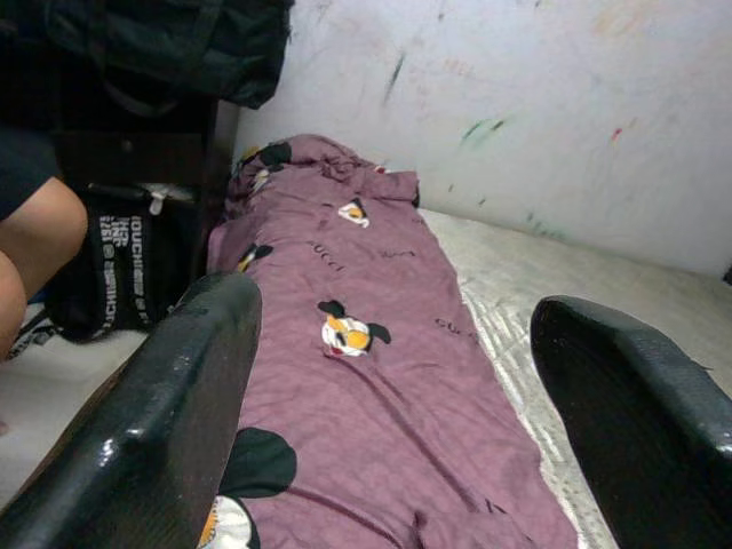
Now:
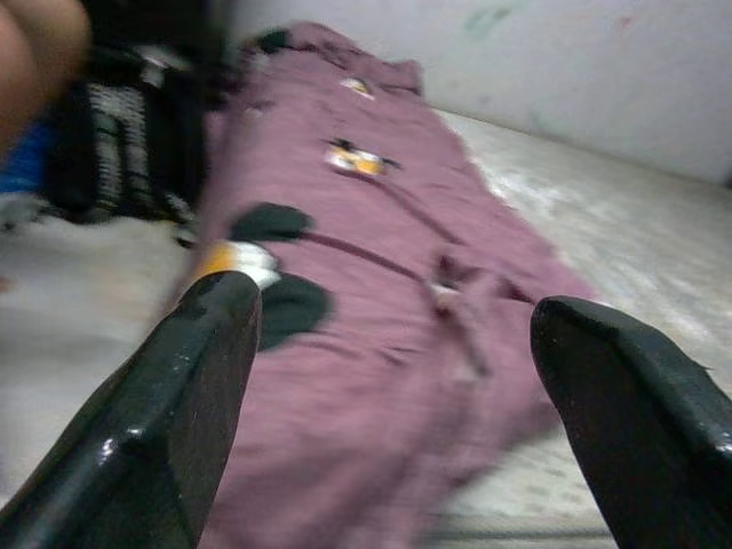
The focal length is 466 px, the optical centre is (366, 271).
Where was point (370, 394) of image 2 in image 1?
out of view
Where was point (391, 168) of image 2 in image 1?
[381, 344]
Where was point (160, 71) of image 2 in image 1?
[160, 201]
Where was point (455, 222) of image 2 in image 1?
[440, 425]
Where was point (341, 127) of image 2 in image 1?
[335, 279]
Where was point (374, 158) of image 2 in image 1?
[365, 328]
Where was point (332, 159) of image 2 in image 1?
[323, 335]
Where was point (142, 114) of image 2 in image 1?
[143, 239]
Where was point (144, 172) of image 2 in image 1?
[142, 292]
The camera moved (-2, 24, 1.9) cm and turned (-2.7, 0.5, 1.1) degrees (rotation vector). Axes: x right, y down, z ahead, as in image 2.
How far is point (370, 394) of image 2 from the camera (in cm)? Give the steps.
Same point in image 1: out of view, so can't triangulate
Depth ≈ 28.1 cm
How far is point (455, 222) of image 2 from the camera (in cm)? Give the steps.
Same point in image 1: (440, 425)
Lens distortion: small
Corrected for the turn = (440, 425) rotated by (2.7, -0.5, -1.1) degrees = (438, 399)
Parallax in y = 399 - 222 = 177 px
Pixels from centre = 399 - 271 = 128 px
Depth = (focal length × move down - pixels from centre × move ahead) / parallax = (466 × 24 - 128 × 1.9) / 177 = (11184 - 243.2) / 177 = 10940.8 / 177 = 61.8 cm
